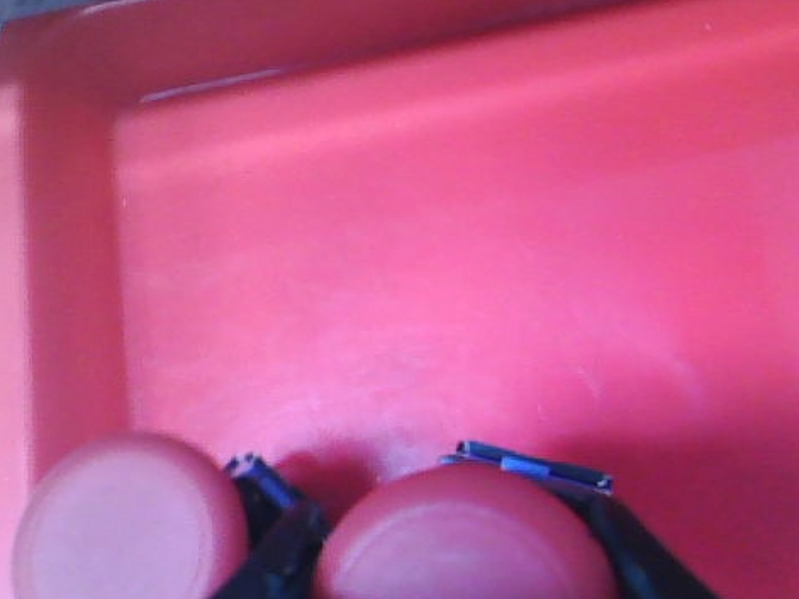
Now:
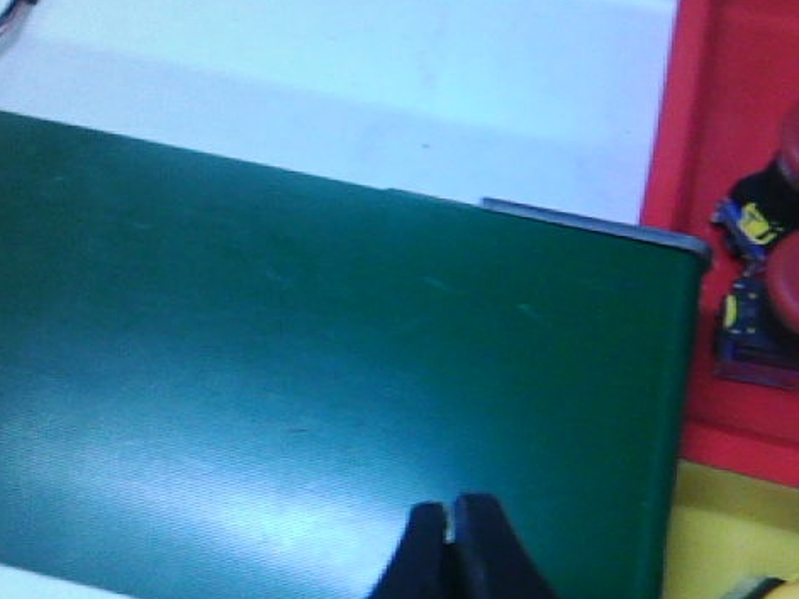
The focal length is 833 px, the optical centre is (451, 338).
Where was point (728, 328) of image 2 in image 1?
out of view
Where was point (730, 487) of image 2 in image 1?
out of view
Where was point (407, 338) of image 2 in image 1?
out of view
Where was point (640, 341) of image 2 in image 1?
out of view
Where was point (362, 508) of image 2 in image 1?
out of view
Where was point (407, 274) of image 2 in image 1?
out of view
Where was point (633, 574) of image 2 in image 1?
out of view
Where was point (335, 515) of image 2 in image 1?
out of view
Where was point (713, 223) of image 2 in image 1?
hidden
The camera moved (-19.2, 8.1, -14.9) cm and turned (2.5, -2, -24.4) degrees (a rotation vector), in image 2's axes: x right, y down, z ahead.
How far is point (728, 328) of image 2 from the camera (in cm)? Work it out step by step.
Same point in image 1: out of view, so can't triangulate
Depth by eye: about 30.6 cm
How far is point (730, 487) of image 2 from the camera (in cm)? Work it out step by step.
Same point in image 1: out of view, so can't triangulate
Depth by eye: about 31.4 cm
